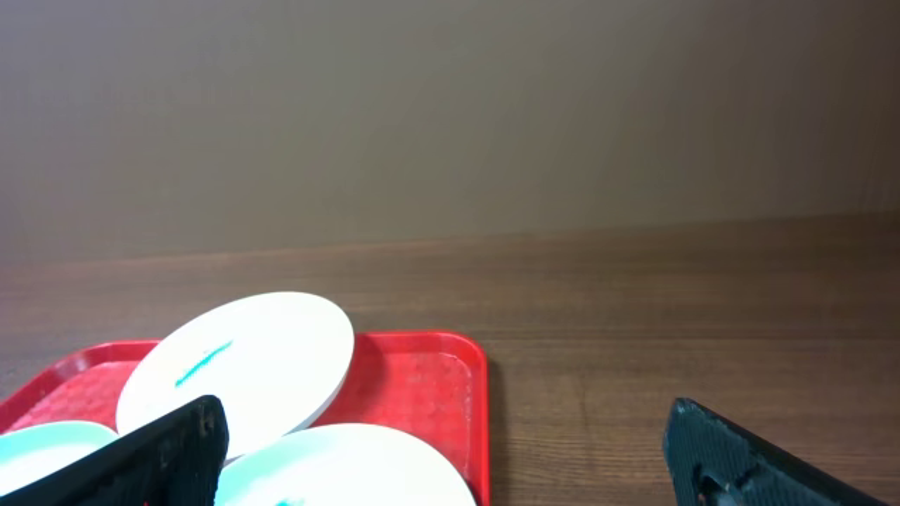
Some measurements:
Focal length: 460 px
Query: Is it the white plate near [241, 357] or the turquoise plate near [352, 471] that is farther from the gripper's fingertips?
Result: The white plate
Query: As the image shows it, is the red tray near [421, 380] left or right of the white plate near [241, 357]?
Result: Right
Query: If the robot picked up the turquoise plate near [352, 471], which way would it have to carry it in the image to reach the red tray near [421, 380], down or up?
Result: Up
